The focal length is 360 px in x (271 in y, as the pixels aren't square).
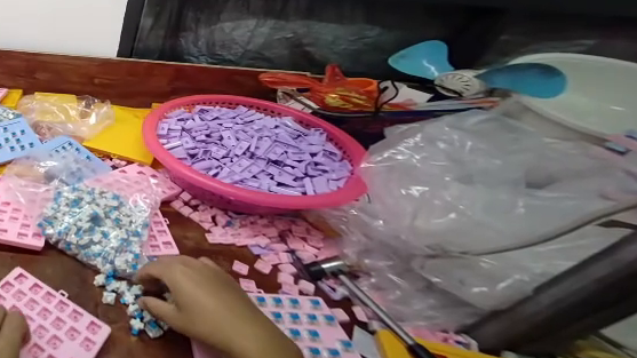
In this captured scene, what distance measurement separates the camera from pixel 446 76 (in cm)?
101.5

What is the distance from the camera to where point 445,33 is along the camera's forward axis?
1152 millimetres

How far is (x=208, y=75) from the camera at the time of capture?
0.794 meters

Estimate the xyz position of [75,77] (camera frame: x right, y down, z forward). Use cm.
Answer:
(-44.7, -26.0, 69.7)

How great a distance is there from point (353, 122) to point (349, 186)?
22.4cm

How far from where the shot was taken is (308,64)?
1.063 m

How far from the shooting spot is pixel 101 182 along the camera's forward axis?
22.37 inches

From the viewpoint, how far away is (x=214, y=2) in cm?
86.4

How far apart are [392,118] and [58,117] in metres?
0.633

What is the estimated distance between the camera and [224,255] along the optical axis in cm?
61.9

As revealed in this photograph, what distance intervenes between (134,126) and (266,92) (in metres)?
0.370

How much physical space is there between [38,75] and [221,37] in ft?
1.580

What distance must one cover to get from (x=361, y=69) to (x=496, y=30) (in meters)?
0.290

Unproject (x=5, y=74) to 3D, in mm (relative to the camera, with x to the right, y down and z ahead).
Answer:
(-602, -265, 622)

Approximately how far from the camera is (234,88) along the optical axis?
0.860 meters

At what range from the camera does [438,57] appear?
1022 mm

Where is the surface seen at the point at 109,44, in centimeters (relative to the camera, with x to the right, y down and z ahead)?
(-44.3, -43.6, 85.3)
